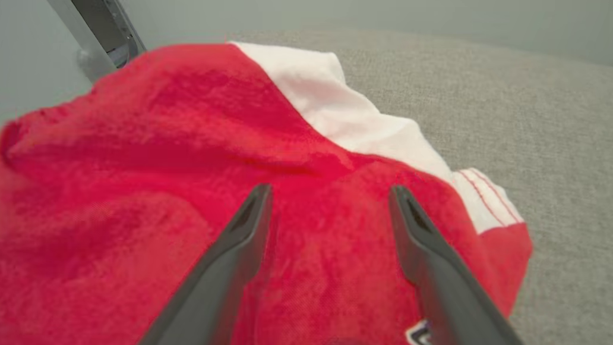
Q: is the camera less than 9 centimeters away from the spot at (249, 113)
Options: No | Yes
A: No
Q: Depth-wise, how much farther is the spot at (10, 107) than the spot at (568, 281)?
Options: 27.3 centimeters | 13.0 centimeters | 119.9 centimeters | 57.2 centimeters
A: 27.3 centimeters
Q: How much distance separates the camera from the spot at (446, 68)?
Options: 61.9 centimeters | 34.8 centimeters | 10.9 centimeters | 19.5 centimeters
A: 19.5 centimeters
